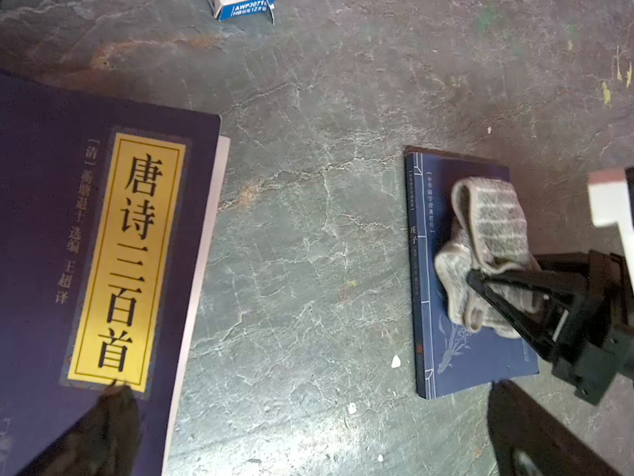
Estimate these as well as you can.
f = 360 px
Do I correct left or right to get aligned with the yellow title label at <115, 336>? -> left
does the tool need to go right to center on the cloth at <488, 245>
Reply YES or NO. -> YES
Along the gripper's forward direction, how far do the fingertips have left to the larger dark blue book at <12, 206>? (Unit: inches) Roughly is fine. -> approx. 2 inches
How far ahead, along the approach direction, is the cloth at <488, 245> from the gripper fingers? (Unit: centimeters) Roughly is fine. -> approx. 18 centimeters
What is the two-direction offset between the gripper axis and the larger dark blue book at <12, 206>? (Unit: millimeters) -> 116 millimeters to the left; 23 millimeters up
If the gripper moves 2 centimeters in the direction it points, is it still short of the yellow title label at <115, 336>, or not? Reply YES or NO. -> YES
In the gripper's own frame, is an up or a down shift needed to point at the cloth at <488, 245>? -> down
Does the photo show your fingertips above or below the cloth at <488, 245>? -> below
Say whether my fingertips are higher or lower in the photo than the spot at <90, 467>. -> higher
